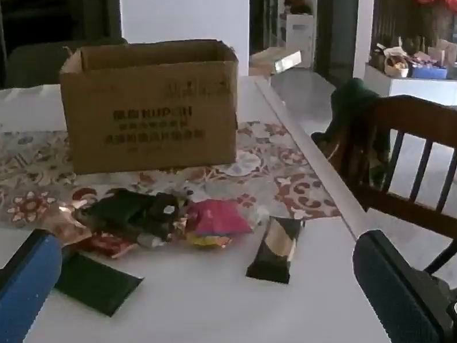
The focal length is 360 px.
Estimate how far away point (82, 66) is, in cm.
55.7
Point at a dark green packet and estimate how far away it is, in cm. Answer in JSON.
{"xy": [88, 282], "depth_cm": 29.5}
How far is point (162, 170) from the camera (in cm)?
49.9
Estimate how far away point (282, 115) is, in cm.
67.4
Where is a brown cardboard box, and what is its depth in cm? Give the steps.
Position in the image: (139, 104)
Edge pixels: (64, 111), (237, 100)
Apparent size = sqrt((237 - 64)^2 + (111 - 100)^2) = 173 px
Actual size: about 22.8 cm
Distance from the camera = focal length * actual size / apparent size = 360 * 22.8 / 173 = 47.4 cm
